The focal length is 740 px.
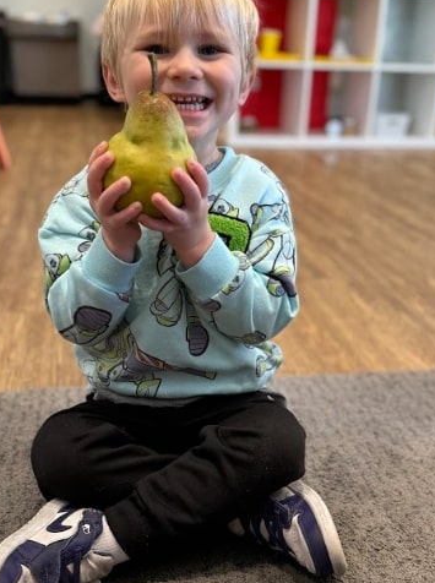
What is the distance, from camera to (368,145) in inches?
129

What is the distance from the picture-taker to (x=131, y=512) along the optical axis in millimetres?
700

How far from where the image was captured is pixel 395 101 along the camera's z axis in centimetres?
352

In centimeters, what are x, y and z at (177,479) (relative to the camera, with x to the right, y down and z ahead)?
(-4, 18, 71)

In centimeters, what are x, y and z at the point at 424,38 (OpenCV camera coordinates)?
(92, -113, 333)

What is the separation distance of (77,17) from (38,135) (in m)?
1.53

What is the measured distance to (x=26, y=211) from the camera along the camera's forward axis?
6.64ft

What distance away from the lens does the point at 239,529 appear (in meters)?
0.75

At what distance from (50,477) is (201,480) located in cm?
15

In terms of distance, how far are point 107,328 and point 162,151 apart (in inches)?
7.6

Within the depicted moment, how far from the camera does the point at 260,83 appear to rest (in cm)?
331

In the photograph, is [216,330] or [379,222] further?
[379,222]

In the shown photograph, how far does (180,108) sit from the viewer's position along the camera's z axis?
0.72m

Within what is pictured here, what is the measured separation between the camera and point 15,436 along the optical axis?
3.04 ft

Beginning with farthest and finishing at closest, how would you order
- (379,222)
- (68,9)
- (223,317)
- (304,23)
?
(68,9) → (304,23) → (379,222) → (223,317)

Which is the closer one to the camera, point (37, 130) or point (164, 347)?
point (164, 347)

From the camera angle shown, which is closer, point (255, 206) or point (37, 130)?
point (255, 206)

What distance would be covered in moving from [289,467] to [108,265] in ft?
0.88

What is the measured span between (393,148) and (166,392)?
272 cm

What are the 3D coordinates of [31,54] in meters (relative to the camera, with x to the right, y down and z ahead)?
(-1.06, -1.35, 4.28)

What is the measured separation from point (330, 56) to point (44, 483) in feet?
9.21

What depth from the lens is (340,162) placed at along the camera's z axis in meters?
2.89

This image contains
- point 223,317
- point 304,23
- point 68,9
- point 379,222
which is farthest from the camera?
point 68,9
